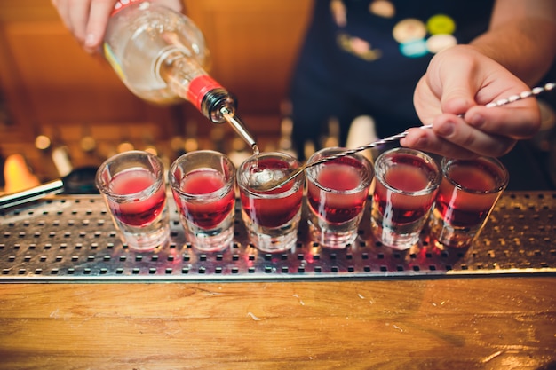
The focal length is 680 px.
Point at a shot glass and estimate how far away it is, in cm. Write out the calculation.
Pixel: (337, 196)
Endpoints: (330, 247), (343, 148)
Apparent size = √((343 − 330)² + (247 − 148)²) = 100 px
Physical size ≈ 7.0 cm
Depth = focal length × physical size ÷ apparent size = 680 × 7.0 ÷ 100 = 47.6 cm
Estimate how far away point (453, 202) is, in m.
0.470
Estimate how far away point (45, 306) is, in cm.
46.3
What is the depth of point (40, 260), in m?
0.485
